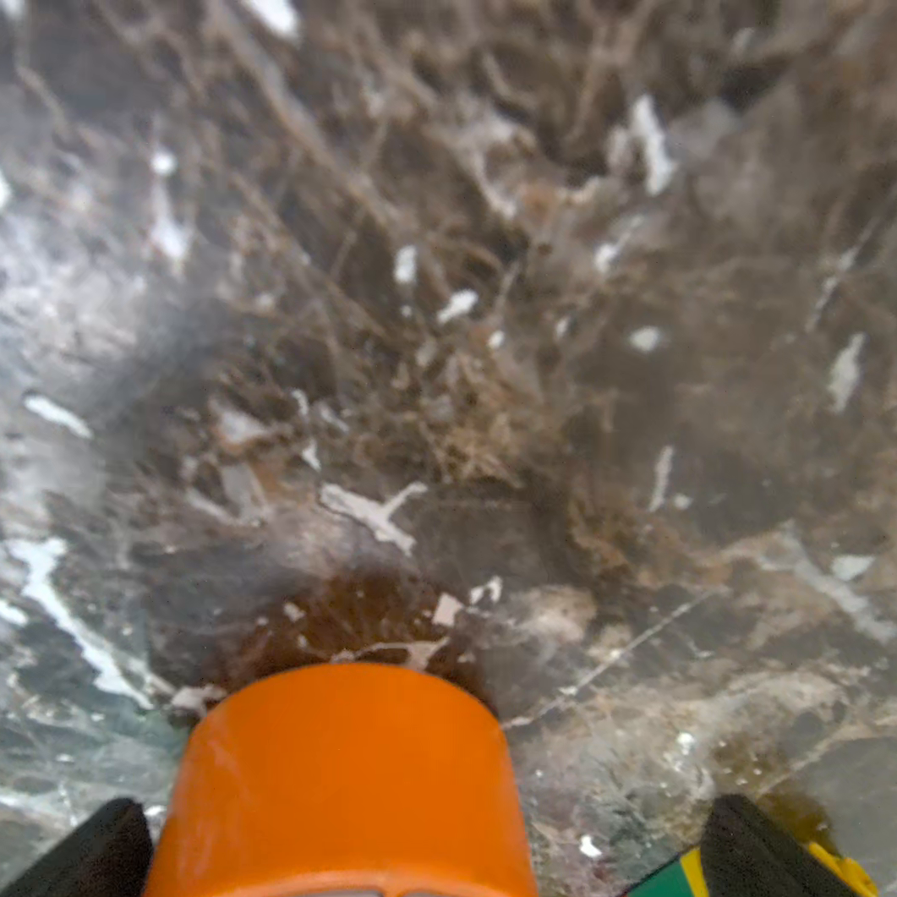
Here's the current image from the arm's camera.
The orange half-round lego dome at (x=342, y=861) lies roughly 26 mm from the fingertips.
